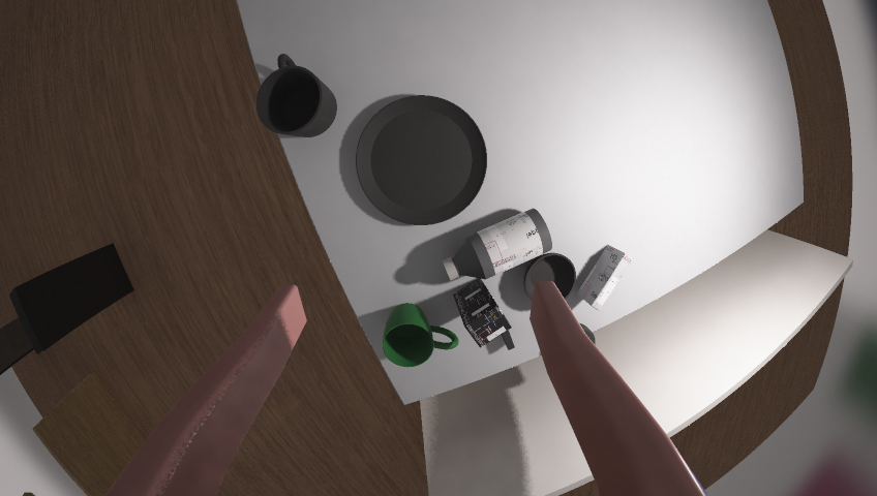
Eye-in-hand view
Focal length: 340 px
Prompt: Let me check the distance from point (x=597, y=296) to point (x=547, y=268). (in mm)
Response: 92 mm

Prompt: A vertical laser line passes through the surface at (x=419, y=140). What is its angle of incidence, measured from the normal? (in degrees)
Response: 0°

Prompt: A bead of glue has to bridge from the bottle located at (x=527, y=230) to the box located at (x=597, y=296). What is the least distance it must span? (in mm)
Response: 112 mm

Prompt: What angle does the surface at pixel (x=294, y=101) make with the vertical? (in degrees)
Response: 89°

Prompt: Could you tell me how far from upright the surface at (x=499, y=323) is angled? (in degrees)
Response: 90°

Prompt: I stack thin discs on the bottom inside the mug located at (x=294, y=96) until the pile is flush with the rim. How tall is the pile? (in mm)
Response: 90 mm

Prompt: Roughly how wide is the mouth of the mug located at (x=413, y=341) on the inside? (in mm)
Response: 68 mm

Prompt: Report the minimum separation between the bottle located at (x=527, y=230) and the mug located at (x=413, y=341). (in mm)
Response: 65 mm

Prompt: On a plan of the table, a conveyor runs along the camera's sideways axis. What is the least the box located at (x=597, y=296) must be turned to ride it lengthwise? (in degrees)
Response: 59°

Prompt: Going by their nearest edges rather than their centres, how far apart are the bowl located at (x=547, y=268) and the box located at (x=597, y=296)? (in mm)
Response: 31 mm

